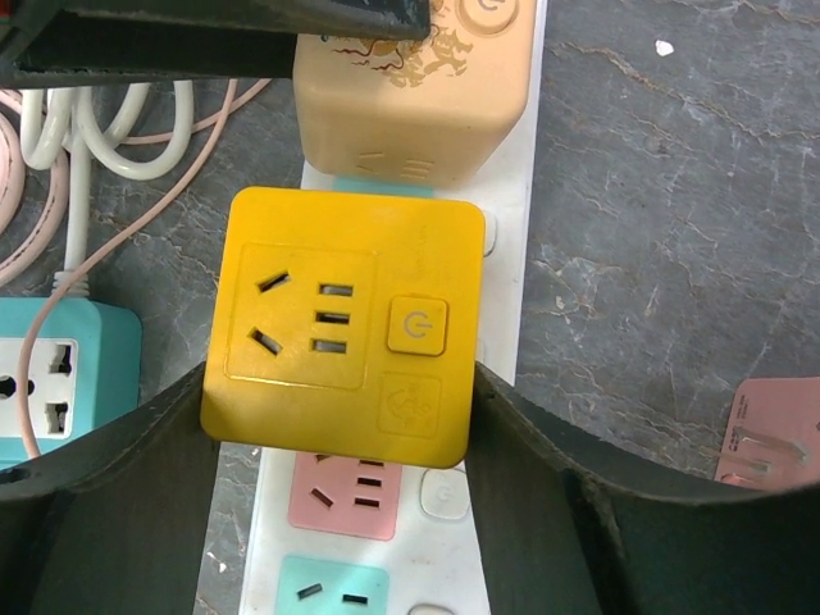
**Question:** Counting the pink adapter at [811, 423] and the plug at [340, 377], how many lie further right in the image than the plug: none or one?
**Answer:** One.

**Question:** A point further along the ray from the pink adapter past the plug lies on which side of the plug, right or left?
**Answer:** Left.

